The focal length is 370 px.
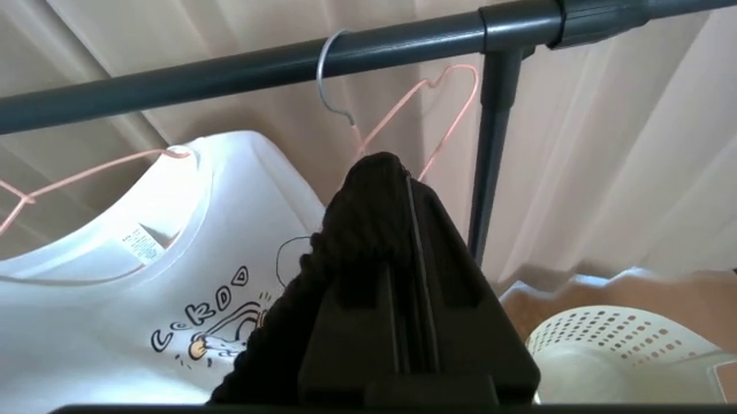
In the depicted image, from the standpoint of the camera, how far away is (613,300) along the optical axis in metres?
1.260

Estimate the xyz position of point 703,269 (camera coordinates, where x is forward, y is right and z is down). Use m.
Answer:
(1.220, 1.106, 0.208)

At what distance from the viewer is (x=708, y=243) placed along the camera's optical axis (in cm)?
106.0

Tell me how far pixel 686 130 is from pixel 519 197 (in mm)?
304

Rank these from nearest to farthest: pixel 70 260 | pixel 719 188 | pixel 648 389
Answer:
pixel 70 260 < pixel 719 188 < pixel 648 389

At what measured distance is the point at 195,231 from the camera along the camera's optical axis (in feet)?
1.499

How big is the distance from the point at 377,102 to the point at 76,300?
1.505 ft

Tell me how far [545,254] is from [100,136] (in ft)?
3.467

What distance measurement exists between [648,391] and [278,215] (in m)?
1.145

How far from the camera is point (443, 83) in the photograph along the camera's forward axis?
1.794 feet

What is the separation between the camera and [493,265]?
109.9 centimetres

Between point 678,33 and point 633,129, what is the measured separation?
0.181 metres

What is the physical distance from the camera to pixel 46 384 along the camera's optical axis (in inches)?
15.57

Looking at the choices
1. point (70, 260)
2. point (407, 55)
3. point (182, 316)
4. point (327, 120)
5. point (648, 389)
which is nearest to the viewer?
point (407, 55)

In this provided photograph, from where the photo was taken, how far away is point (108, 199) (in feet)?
2.181

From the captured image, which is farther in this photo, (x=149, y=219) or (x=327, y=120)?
(x=327, y=120)

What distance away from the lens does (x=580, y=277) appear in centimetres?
123.9

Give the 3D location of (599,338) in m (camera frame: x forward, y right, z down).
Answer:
(1.085, 0.681, 0.385)

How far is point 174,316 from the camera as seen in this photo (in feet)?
1.624

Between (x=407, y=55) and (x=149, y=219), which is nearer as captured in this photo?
(x=407, y=55)

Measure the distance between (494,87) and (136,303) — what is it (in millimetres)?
444

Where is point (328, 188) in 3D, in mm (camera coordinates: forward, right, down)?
(706, -67, -34)

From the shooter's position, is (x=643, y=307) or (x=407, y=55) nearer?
(x=407, y=55)
